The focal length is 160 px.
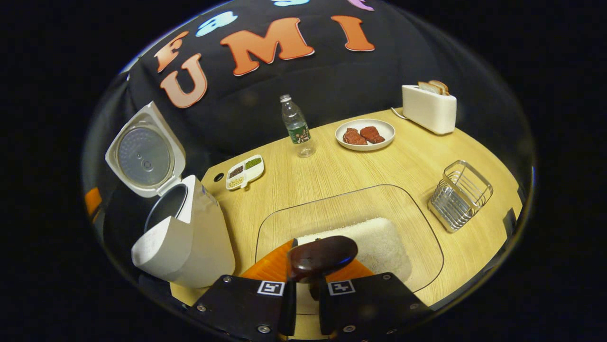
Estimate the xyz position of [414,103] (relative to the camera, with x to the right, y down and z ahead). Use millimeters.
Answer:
(414, -304, 397)

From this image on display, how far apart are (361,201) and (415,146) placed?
0.944 ft

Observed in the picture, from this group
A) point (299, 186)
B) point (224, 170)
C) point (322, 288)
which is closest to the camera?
point (322, 288)

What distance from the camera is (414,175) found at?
1.016 feet

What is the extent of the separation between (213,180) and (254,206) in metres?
0.38

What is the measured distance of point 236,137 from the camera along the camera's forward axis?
2.508ft

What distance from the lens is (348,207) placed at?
1.039ft

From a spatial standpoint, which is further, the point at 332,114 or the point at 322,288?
the point at 332,114

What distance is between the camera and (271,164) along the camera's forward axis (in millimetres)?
571

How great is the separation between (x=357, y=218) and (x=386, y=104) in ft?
2.48

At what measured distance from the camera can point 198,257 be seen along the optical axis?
6.26 inches

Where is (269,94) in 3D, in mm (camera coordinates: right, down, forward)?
(-163, -426, 607)

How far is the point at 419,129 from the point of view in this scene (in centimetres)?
43.6

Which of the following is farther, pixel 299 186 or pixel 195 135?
pixel 195 135

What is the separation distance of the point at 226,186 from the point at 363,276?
0.56 m

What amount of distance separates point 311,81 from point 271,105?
0.23m

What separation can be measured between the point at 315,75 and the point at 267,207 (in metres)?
0.66

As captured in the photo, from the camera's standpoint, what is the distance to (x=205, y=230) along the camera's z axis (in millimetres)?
227

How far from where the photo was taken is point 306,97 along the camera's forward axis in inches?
25.12

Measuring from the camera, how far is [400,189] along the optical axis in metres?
0.30

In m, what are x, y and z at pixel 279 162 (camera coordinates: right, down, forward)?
(-0.094, -0.053, 0.564)

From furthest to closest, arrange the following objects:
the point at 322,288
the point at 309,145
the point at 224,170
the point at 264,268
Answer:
the point at 224,170
the point at 309,145
the point at 264,268
the point at 322,288

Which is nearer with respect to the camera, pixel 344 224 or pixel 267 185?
pixel 344 224
